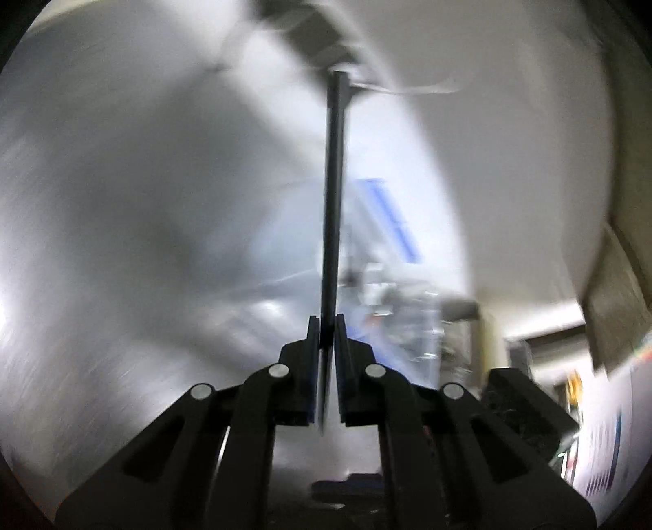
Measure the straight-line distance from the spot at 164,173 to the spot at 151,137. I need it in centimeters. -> 5.5 centimetres
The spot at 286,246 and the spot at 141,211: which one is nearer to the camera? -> The spot at 141,211
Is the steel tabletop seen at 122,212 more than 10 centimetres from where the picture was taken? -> Yes
